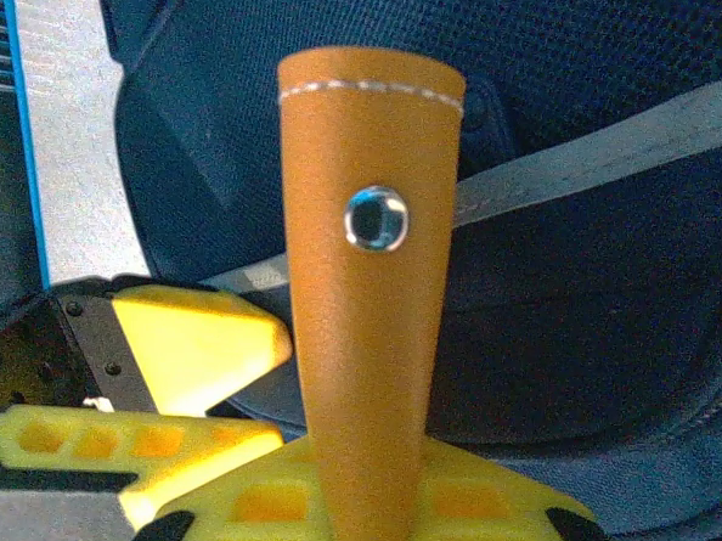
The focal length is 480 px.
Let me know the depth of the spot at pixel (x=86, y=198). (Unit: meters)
About 0.494 m

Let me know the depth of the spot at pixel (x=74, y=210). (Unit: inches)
About 20.5 in

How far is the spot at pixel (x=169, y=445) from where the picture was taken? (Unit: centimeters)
About 10.9 cm

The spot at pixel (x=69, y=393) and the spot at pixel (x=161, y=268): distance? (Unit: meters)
About 0.072 m

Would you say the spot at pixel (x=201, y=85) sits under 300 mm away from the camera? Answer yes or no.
Yes

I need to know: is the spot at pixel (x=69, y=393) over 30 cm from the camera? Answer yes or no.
No

